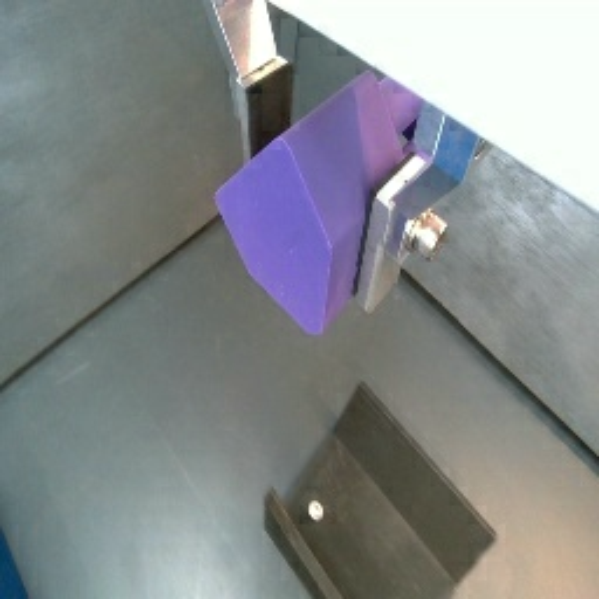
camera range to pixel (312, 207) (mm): 113
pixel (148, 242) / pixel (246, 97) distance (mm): 244
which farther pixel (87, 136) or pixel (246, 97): pixel (87, 136)
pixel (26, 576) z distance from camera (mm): 249
